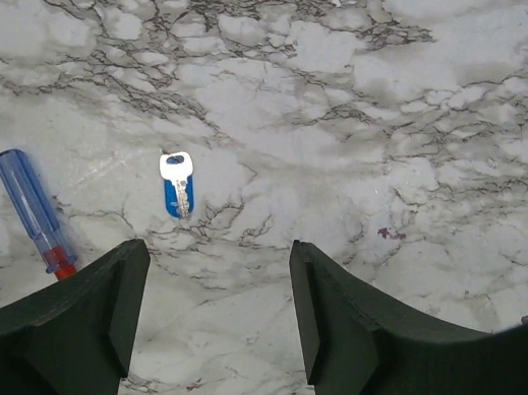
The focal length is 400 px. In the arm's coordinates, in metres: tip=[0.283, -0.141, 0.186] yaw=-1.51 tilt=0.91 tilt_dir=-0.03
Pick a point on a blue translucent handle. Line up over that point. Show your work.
Blue translucent handle: at (25, 192)
Going straight down, the gripper lands at: (203, 231)
Gap right in the picture ≈ -0.130 m
Gap up in the picture ≈ 0.030 m
Picture right, in the arm's axes = (cos(yaw), sin(yaw)) = (cos(-1.51), sin(-1.51)) = (0.061, -0.998)
Picture up, in the arm's axes = (-sin(yaw), cos(yaw)) = (0.998, 0.061)
Move = gap right × picture right + gap up × picture up = -0.130 × (0.061, -0.998) + 0.030 × (0.998, 0.061) = (0.022, 0.132) m
Target = tip + move = (0.283, -0.141) + (0.022, 0.132) = (0.305, -0.009) m
Distance to move = √(0.022² + 0.132²) = 0.134 m
Already lined up (within 0.02 m)? 0.134 ≥ 0.02, so no
